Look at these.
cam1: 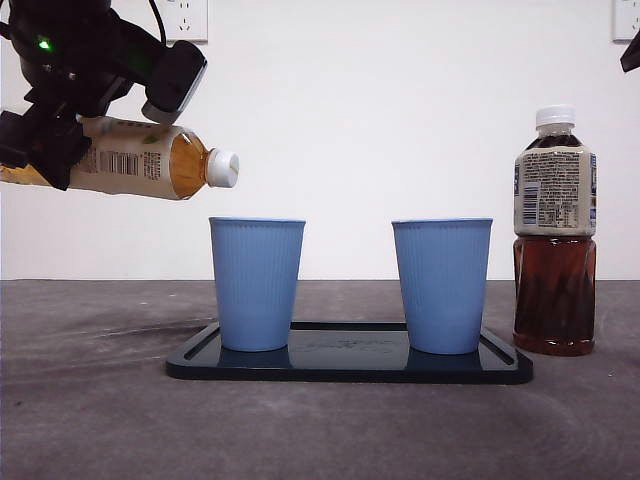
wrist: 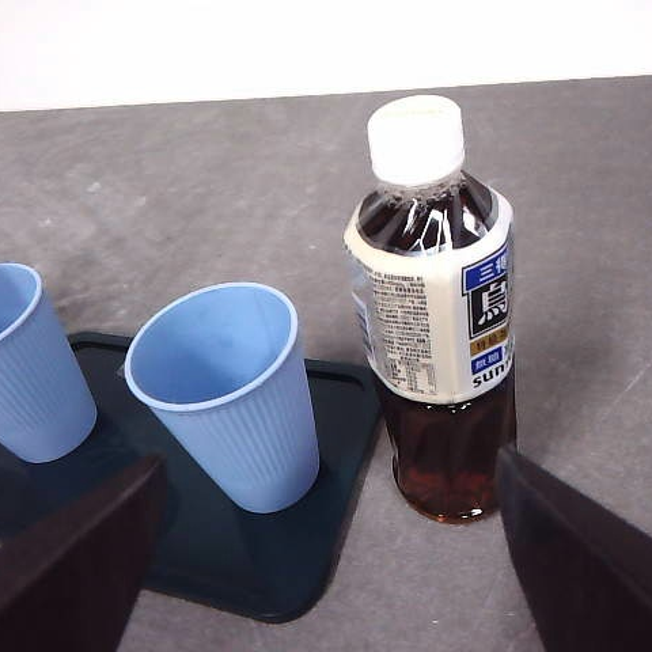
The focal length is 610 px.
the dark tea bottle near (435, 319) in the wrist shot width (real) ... 2 inches
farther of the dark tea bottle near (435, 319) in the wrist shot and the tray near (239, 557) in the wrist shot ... the tray
